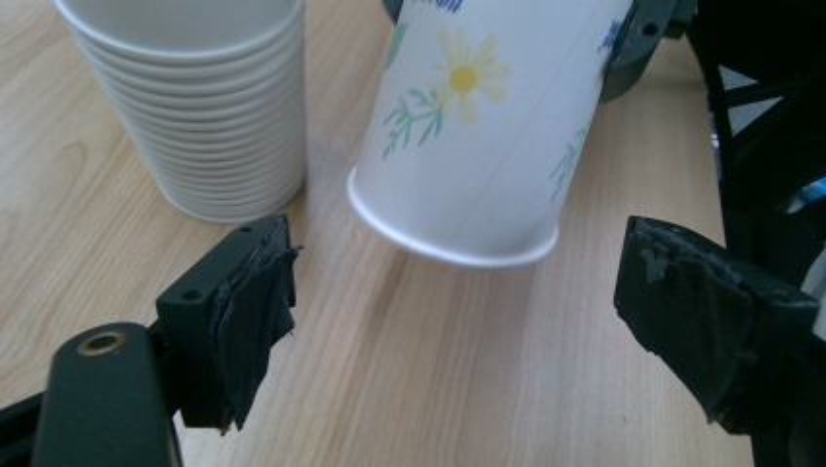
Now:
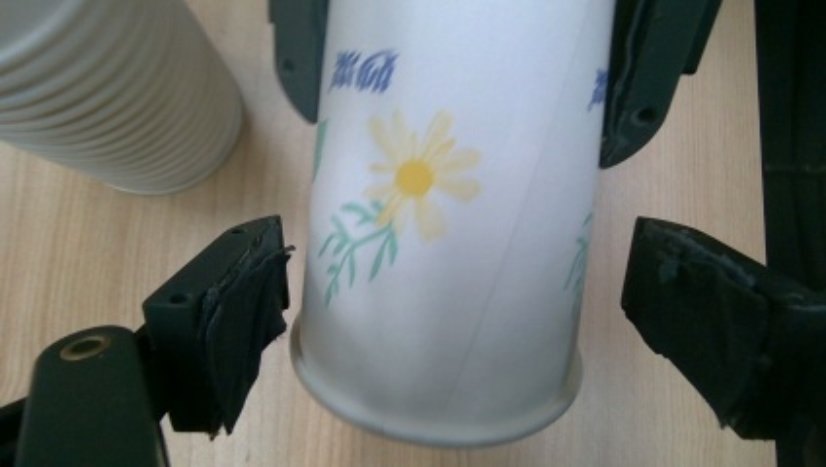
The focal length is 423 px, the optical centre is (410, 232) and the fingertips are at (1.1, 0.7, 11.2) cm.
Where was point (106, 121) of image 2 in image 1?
[212, 132]
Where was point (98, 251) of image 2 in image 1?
[137, 255]
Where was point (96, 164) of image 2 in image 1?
[177, 167]
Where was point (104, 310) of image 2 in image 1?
[120, 306]
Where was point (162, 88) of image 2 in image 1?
[269, 123]
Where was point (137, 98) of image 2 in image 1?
[250, 121]
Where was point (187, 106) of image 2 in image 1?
[276, 148]
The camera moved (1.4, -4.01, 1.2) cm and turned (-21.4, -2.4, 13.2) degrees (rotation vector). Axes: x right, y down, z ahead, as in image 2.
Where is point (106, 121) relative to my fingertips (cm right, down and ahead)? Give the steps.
Match in image 1: (212, 132)
Lens distortion: small
With the camera's turn undone = (212, 132) rotated by (21.4, 2.4, -13.2) degrees = (165, 3)
Disparity in y = 3 - 121 = -118 px
Pixels from centre = 3 - 232 = -229 px
Depth = (focal length · move down - pixels from centre · move ahead) / disparity = (423 · (-4.01) - (-229) · 1.2) / (-118) = (-1696.23 - (-274.8)) / (-118) = -1421.43 / (-118) = 12.0 cm
Right of the camera = (x - centre x) · depth / focal length = (106 - 410) · 12.0 / 423 = -8.6 cm
Down from the camera = (y - centre y) · depth / focal length = (121 - 232) · 12.0 / 423 = -3.1 cm
Offset = (right, down, depth) - fingertips = (-8.6, -3.1, 12.0) - (1.1, 0.7, 11.2) = (-9.7, -3.8, 0.8) cm
Between the fingers? no
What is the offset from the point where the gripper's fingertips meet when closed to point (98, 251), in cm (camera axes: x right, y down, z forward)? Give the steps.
Match in image 1: (137, 255)
Lens distortion: small
With the camera's turn undone = (137, 255) rotated by (21.4, 2.4, -13.2) degrees = (150, 157)
Disparity in y = 157 - 251 = -94 px
Pixels from centre = 157 - 232 = -75 px
Depth = (focal length · move down - pixels from centre · move ahead) / disparity = (423 · (-4.01) - (-75) · 1.2) / (-94) = (-1696.23 - (-90)) / (-94) = -1606.23 / (-94) = 17.1 cm
Right of the camera ≈ -12.8 cm
Down from the camera ≈ 0.8 cm
Offset = (right, down, depth) - fingertips = (-12.8, 0.8, 17.1) - (1.1, 0.7, 11.2) = (-13.9, 0.1, 5.9) cm
Between the fingers? no
